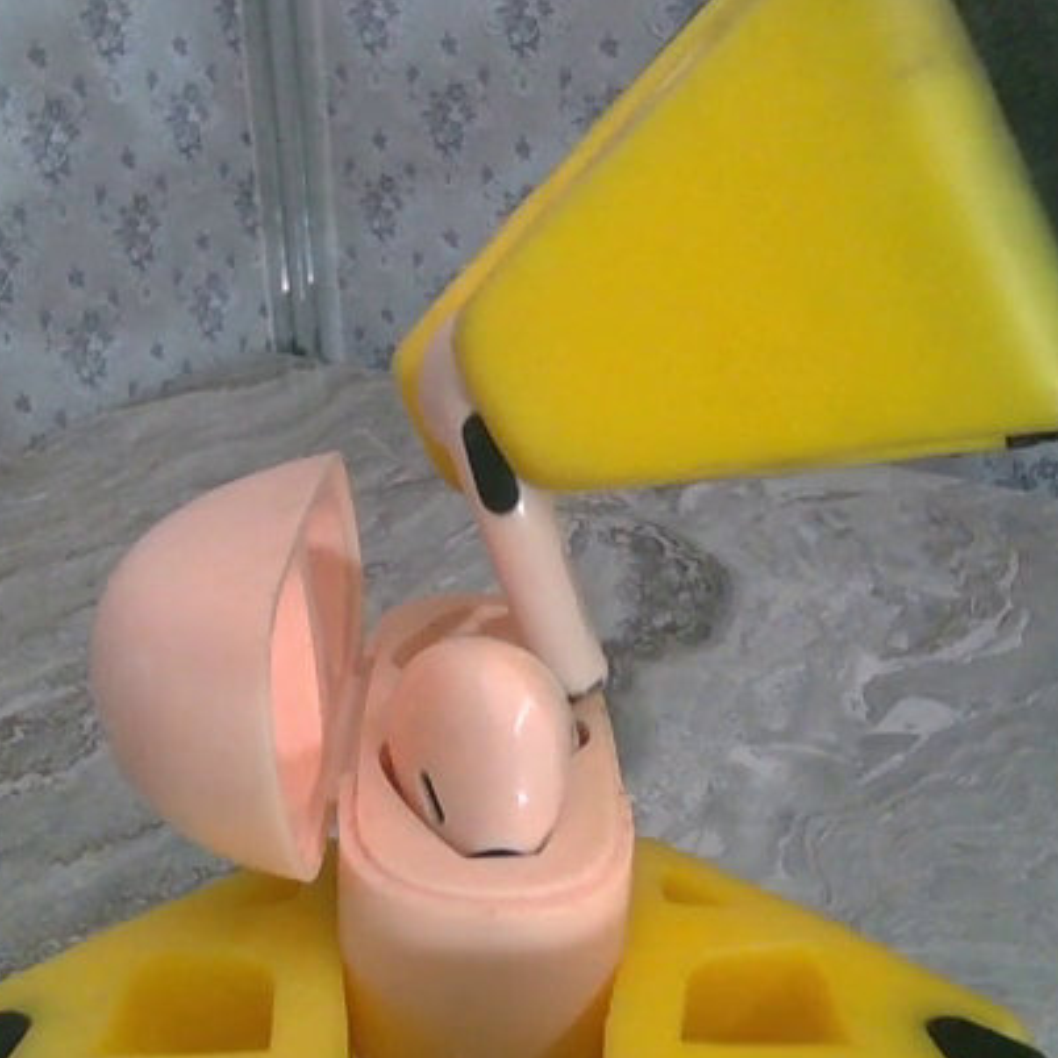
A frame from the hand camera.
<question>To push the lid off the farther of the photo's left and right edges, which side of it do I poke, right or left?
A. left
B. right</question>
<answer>A</answer>
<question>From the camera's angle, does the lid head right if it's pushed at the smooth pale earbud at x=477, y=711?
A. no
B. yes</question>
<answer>B</answer>
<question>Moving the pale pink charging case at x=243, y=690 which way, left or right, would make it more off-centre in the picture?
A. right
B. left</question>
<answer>B</answer>
